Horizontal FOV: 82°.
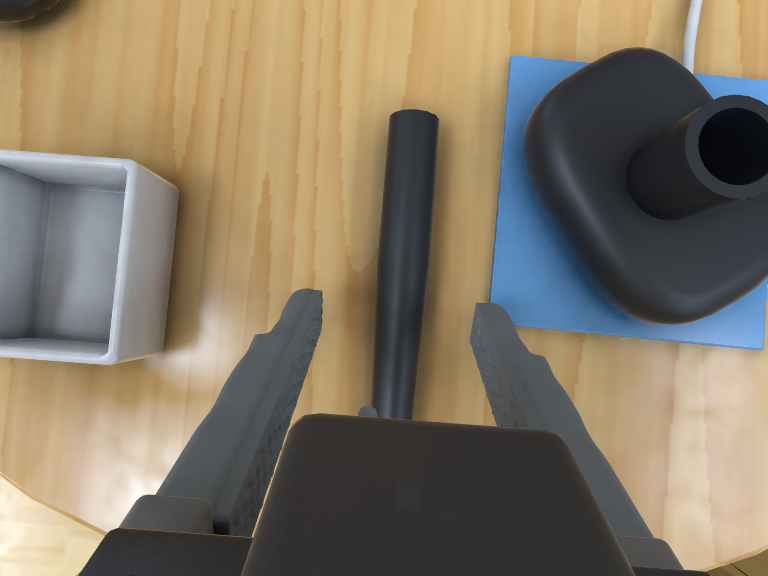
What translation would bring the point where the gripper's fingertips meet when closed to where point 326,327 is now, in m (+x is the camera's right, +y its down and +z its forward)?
(-0.030, 0.007, 0.024)

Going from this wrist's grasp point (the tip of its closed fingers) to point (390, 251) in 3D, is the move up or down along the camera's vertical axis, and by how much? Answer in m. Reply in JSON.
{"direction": "up", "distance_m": 0.025}

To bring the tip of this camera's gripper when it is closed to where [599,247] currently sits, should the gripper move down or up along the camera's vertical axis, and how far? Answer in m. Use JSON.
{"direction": "up", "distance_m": 0.026}

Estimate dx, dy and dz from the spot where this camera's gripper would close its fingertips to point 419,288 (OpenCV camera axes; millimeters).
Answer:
(9, -10, 6)

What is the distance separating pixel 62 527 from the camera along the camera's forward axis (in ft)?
2.973

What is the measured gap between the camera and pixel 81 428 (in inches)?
7.45

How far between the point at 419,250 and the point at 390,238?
12 millimetres

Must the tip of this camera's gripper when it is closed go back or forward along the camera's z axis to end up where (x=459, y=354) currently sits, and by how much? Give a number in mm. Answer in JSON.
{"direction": "forward", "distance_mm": 23}

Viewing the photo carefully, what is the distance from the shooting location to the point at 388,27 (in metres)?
0.199

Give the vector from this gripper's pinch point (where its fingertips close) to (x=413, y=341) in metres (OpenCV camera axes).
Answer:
(0.007, 0.011, 0.006)

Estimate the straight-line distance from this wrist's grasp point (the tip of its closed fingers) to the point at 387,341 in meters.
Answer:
0.012

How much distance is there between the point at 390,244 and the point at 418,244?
0.43 inches

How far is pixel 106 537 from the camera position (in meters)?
0.057

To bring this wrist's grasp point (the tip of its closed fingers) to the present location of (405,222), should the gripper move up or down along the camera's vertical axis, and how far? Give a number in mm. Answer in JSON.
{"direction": "up", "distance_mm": 36}

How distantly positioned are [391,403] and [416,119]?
0.368 feet

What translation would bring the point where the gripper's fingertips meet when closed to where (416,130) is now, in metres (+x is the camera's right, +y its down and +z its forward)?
(0.008, -0.073, 0.005)

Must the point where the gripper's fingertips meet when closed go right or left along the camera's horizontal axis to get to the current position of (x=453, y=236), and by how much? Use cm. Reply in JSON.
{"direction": "right", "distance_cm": 2.6}

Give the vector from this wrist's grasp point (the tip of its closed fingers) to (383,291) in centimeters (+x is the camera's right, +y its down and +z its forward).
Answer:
(-0.5, -0.9, 0.7)

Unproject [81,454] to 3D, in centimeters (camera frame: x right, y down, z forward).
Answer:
(-13.0, 7.2, 18.9)

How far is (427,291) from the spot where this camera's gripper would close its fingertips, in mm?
30
